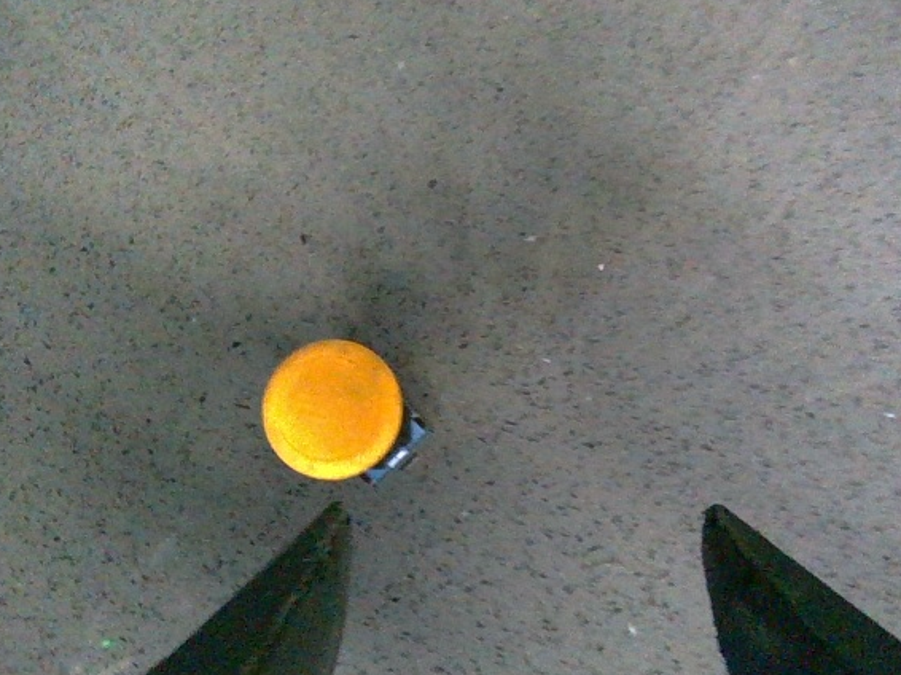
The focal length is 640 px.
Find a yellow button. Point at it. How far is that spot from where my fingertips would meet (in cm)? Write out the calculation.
Where the fingertips would meet: pixel (526, 522), depth ≈ 10.0 cm
Yellow button: pixel (333, 397), depth ≈ 16.6 cm
Ahead = object depth − fingertip depth = 16.6 − 10.0 = 6.6 cm
Right of the fingertips ≈ -4.5 cm
Down from the fingertips ≈ -1.8 cm
Total distance = √(ahead² + right² + down²) = √(6.6² + (-4.5)² + (-1.8)²) = 8.2 cm
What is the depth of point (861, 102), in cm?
25.7
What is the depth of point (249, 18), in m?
0.266
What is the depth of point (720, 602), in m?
0.093
